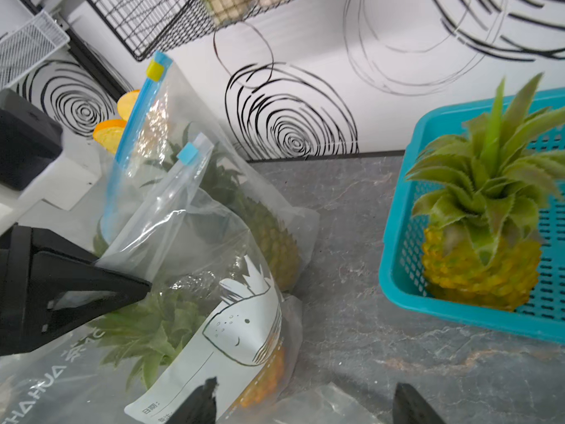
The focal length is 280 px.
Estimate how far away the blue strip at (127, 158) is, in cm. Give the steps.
Actual span ≈ 18.2 cm
Endpoints: (102, 234), (162, 53)
Span in pixels = √((162 − 102)² + (234 − 53)²) = 191 px
Depth = focal length × actual span / span in pixels = 280 × 18.2 / 191 = 26.7 cm
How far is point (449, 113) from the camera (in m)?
0.354
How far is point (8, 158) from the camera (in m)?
0.127
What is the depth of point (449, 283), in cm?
26.0
